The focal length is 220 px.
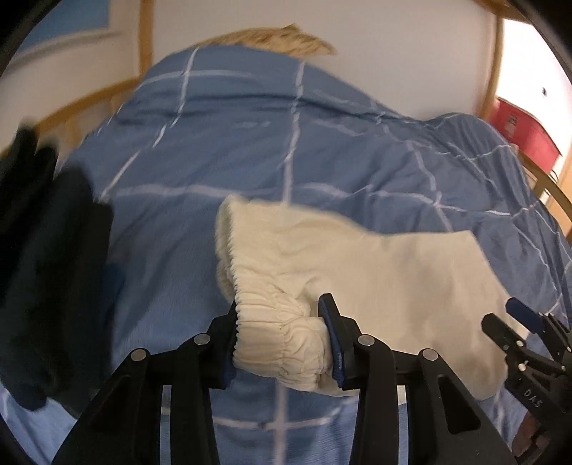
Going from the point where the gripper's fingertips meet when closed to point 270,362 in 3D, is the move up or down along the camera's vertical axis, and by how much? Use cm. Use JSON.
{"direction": "down", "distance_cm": 2.0}

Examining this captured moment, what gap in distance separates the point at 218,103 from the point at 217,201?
0.410 meters

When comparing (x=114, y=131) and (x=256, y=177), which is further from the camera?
(x=114, y=131)

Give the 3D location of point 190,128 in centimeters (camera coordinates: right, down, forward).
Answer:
(-22.1, -27.2, 43.6)

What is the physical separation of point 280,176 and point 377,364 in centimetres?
29.9

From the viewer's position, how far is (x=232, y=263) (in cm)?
11.0

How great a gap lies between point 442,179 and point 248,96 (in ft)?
1.790

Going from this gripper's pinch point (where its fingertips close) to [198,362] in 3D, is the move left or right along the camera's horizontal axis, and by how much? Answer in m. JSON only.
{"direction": "left", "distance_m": 0.030}

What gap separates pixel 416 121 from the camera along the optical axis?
2.413 feet

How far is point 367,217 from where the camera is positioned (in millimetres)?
290

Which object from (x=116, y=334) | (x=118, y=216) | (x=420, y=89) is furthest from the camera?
(x=420, y=89)

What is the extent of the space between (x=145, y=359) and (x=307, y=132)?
0.467 metres

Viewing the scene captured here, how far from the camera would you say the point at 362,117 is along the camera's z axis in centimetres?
61.7

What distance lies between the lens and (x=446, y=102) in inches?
28.55

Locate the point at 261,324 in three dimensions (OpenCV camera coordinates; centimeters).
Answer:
(-1.0, 3.6, 9.3)

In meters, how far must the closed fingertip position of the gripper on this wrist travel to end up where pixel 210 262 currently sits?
0.119

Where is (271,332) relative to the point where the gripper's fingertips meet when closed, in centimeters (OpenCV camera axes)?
(-0.5, 0.5, -3.8)

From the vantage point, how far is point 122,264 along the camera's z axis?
215 millimetres

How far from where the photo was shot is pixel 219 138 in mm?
394

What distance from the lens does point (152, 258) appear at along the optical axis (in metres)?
0.218

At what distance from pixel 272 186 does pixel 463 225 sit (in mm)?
364

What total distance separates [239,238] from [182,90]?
0.606m

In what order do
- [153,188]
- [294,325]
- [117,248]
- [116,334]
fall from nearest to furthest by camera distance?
[294,325] < [116,334] < [117,248] < [153,188]

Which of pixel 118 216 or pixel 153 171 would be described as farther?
pixel 153 171

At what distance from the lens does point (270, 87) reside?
510 millimetres

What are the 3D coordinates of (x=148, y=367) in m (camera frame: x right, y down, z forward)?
(-0.049, 0.045, 0.060)

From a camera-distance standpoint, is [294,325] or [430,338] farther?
[430,338]
